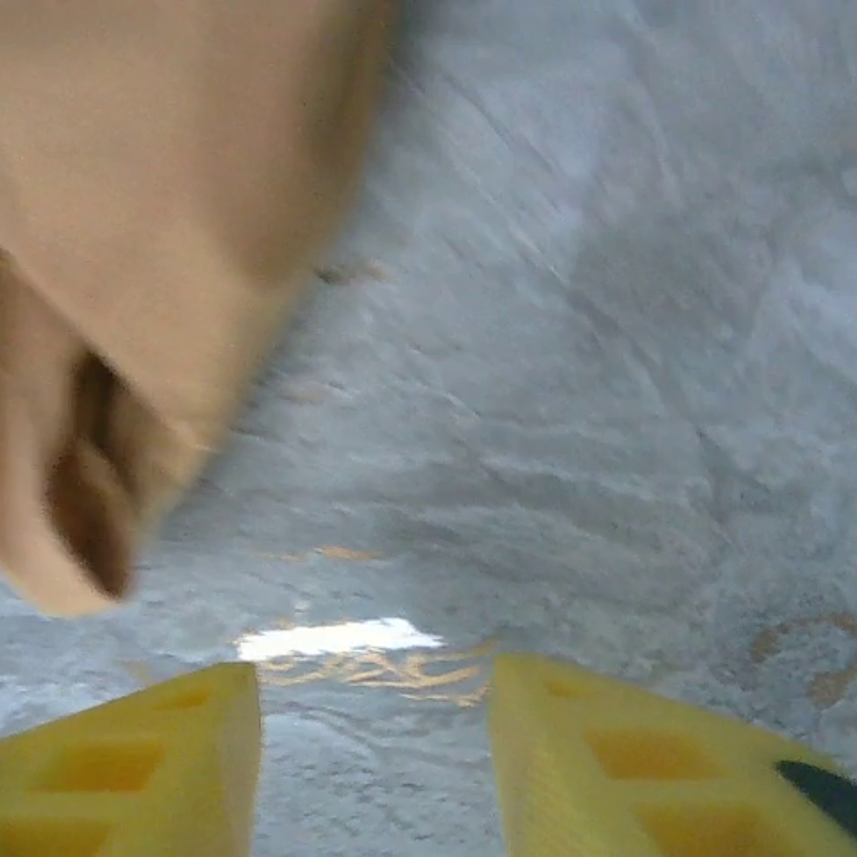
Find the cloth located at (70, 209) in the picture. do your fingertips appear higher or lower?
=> Lower.
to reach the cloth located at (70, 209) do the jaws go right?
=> No.
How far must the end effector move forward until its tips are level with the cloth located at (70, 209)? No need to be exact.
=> 0.03 m.
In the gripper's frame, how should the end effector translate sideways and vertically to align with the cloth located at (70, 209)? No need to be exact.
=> Left by 0.04 m, then up by 0.06 m.
